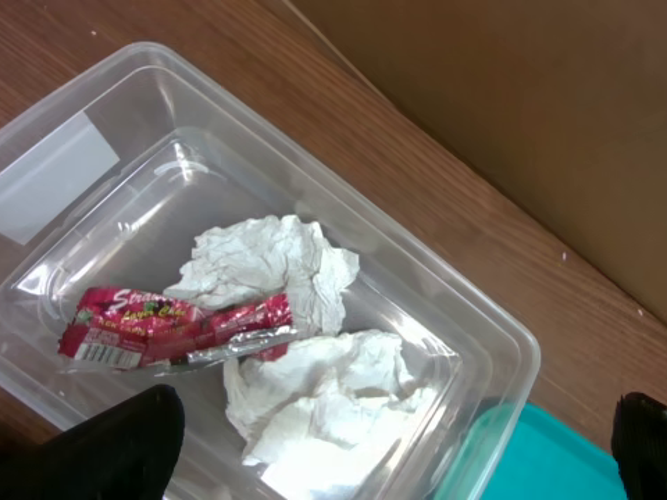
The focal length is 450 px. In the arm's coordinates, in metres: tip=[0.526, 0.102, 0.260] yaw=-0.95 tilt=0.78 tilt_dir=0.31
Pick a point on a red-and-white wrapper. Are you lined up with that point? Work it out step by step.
Red-and-white wrapper: pixel (163, 322)
Going straight down, the gripper lands at: (298, 389)
Offset right in the picture ≈ -0.091 m
Offset up in the picture ≈ 0.041 m
Picture right, in the arm's axes = (cos(yaw), sin(yaw)) = (cos(-0.95), sin(-0.95)) = (0.582, -0.813)
Picture up, in the arm's axes = (-sin(yaw), cos(yaw)) = (0.813, 0.582)
Move = offset right · picture right + offset up · picture up = -0.091 · (0.582, -0.813) + 0.041 · (0.813, 0.582) = (-0.020, 0.098) m
Goal = tip + move = (0.526, 0.102) + (-0.020, 0.098) = (0.506, 0.200) m
Distance to move = √((-0.020)² + 0.098²) = 0.100 m
Lined up (within 0.02 m)? 0.100 ≥ 0.02, so no
